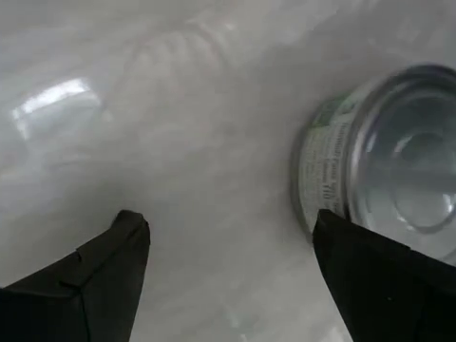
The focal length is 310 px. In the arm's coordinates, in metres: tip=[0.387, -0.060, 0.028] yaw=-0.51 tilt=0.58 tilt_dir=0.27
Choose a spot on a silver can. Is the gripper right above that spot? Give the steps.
Silver can: pixel (396, 157)
Going straight down, the gripper lands at: (217, 224)
Gap right in the picture ≈ 0.059 m
Gap up in the picture ≈ 0.026 m
Picture right, in the arm's axes = (cos(yaw), sin(yaw)) = (cos(-0.51), sin(-0.51)) = (0.873, -0.488)
Picture up, in the arm's axes = (-sin(yaw), cos(yaw)) = (0.488, 0.873)
Move = gap right · picture right + gap up · picture up = 0.059 · (0.873, -0.488) + 0.026 · (0.488, 0.873) = (0.064, -0.006) m
New position = tip + move = (0.387, -0.060) + (0.064, -0.006) = (0.451, -0.066) m
Distance to move = √(0.064² + (-0.006)²) = 0.064 m
Lined up (within 0.02 m)? 0.064 ≥ 0.02, so no
